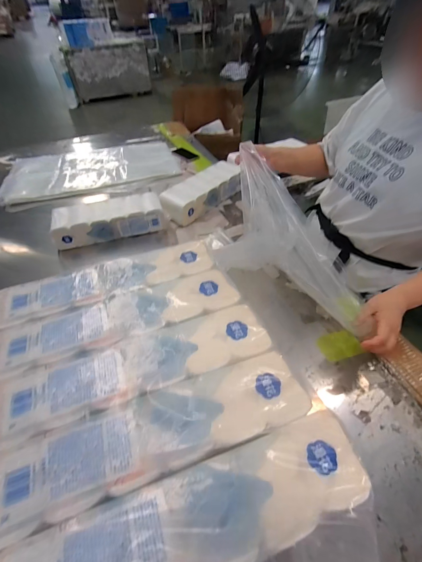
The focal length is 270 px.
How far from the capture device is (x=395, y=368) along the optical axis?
0.64 m

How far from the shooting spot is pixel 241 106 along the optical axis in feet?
5.50

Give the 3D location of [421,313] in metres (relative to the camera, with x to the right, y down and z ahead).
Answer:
(1.283, 0.199, 1.663)

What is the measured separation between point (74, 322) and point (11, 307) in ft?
0.40

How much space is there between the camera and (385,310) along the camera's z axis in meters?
0.55

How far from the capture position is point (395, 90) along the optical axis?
57.7 cm

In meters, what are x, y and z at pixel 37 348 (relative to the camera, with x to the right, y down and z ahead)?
(-0.257, 0.100, 0.404)

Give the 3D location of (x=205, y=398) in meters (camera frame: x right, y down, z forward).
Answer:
(-0.008, 0.151, 0.350)

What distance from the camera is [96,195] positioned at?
3.673 feet

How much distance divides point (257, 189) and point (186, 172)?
671 millimetres

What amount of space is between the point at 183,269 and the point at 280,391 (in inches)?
10.56

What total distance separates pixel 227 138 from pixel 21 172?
118.8 centimetres

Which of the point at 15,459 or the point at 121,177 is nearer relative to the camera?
the point at 15,459

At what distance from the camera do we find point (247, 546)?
256mm

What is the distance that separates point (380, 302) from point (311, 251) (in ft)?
0.60

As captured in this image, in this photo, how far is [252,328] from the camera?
0.42 m

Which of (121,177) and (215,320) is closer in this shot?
(215,320)

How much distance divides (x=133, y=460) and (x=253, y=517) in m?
0.14

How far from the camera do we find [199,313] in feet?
1.47

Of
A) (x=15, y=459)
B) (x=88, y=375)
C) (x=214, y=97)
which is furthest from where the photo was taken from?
(x=214, y=97)

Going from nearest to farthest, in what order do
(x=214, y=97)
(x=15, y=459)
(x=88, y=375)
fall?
(x=15, y=459), (x=88, y=375), (x=214, y=97)

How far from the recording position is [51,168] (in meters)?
1.27

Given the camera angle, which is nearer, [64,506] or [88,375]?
[64,506]
